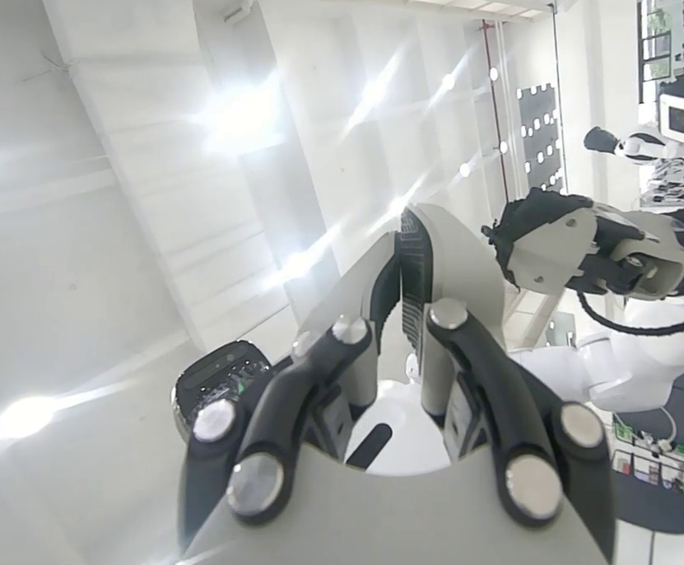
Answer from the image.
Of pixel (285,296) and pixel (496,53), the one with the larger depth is pixel (496,53).
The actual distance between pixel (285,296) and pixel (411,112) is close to 3.07m.
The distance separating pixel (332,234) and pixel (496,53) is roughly 4.96m.
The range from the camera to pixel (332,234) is 3.91m.
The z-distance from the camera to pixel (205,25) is 3.05m.
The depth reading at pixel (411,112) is 4.75m.
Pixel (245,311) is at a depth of 3.44m.
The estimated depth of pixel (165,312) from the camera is 3.26m.
